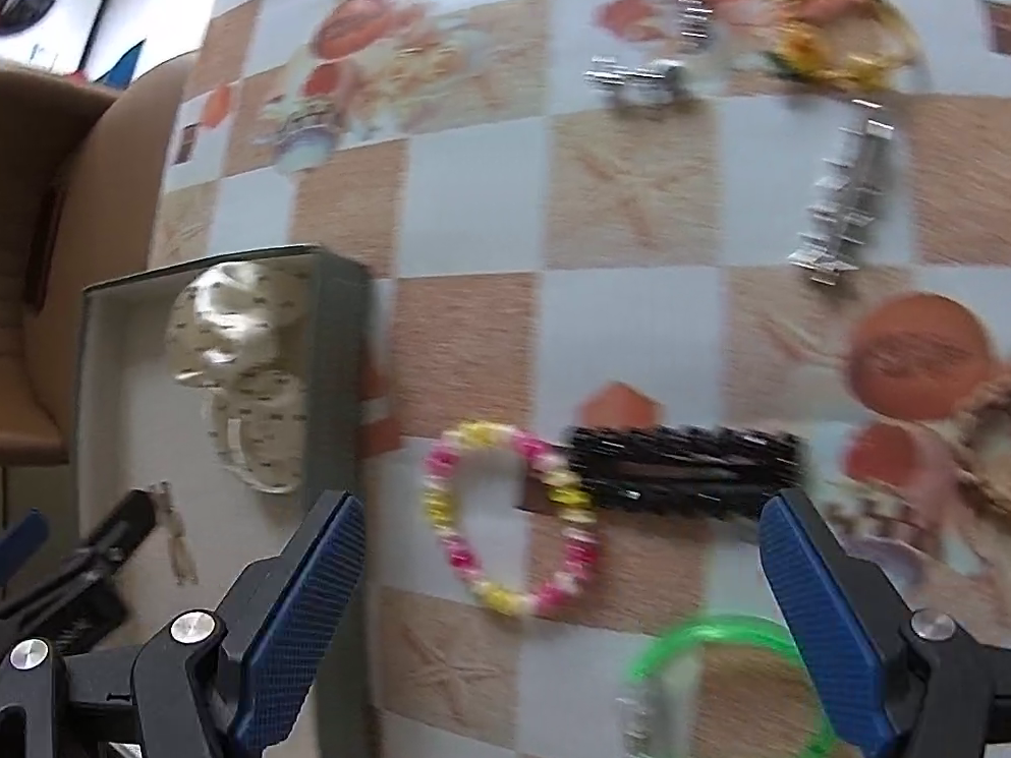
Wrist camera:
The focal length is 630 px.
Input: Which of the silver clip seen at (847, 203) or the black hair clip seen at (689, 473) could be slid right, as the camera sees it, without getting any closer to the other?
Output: The silver clip.
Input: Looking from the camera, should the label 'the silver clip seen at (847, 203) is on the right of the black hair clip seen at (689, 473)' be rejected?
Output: No.
